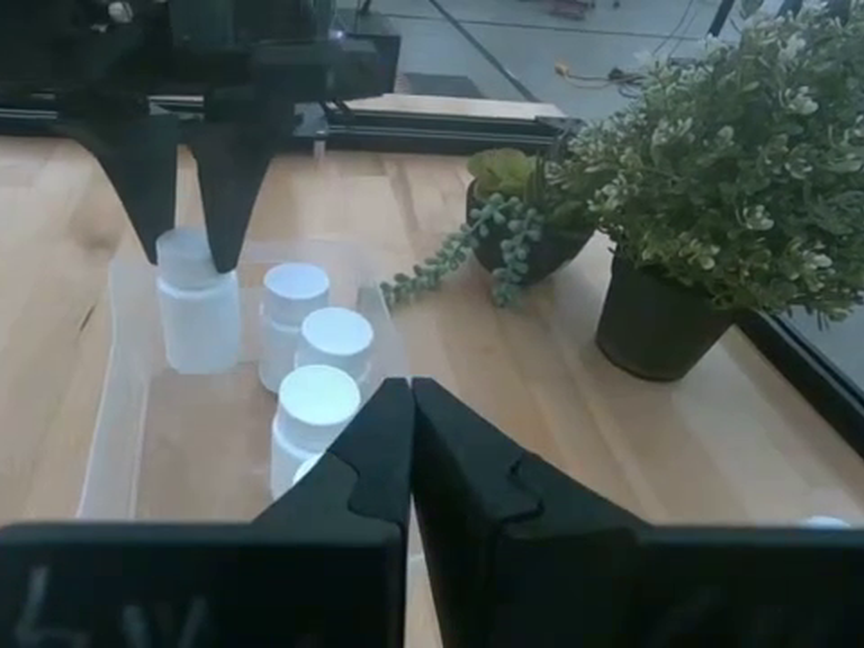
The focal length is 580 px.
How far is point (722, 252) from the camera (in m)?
0.277
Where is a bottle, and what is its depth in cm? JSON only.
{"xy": [198, 294], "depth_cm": 27.8}
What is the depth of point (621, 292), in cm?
37.3
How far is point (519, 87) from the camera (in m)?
3.213
